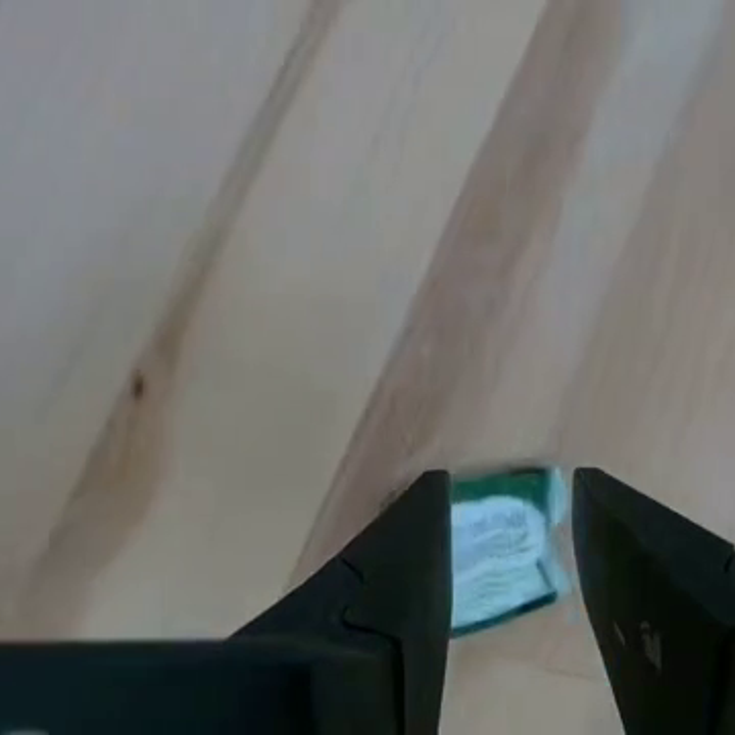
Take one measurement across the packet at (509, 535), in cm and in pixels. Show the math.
Real size ≈ 3.8 cm
Edge pixels: (508, 468), (511, 617)
Size in pixels = sqrt((511 - 508)^2 + (617 - 468)^2) = 149 px
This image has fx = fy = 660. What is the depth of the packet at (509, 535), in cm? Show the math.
Distance from the camera = focal length * real size / size in pixels = 660 * 3.8 / 149 = 16.8 cm
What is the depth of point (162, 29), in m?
0.13
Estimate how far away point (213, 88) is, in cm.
13.1
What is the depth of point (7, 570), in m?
0.12
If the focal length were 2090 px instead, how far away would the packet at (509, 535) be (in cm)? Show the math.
Distance from the camera = focal length * real size / size in pixels = 2090 * 3.8 / 149 = 53.3 cm
